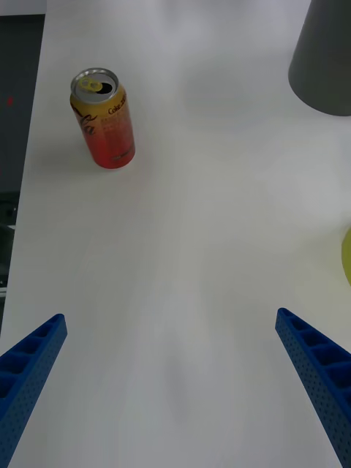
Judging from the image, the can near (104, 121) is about 13 centimeters long.
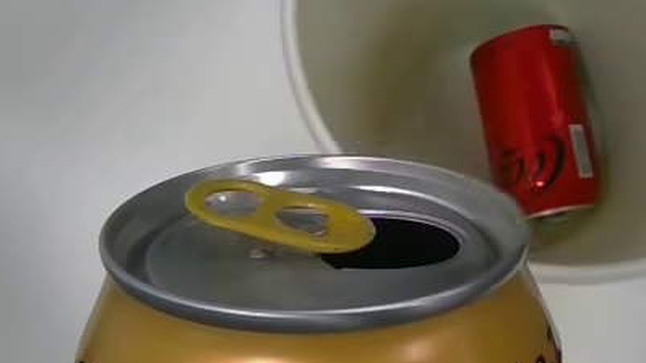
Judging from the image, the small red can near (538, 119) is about 12 centimeters long.
